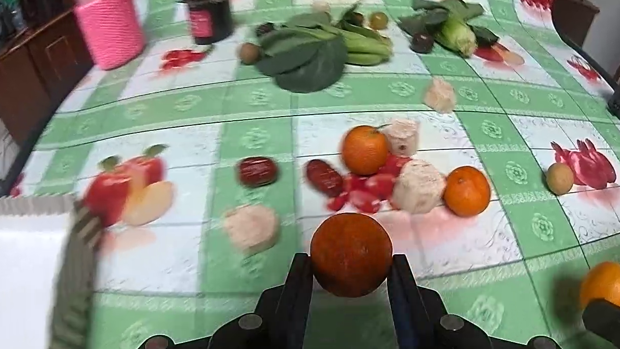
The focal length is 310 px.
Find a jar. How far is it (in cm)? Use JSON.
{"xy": [210, 15], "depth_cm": 29.6}
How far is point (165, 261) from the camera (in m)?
0.160
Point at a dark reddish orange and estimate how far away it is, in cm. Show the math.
Position in the image: (350, 249)
Opposite edges: (351, 213), (351, 297)
Size in pixels = 297 - 213 = 84 px
Actual size ≈ 3.2 cm
Depth = focal length × actual size / size in pixels = 310 × 3.2 / 84 = 11.8 cm
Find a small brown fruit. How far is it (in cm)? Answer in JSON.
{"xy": [560, 177], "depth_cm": 19.7}
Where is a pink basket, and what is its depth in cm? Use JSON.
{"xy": [111, 25], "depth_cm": 25.5}
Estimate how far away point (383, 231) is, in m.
0.116
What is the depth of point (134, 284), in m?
0.149
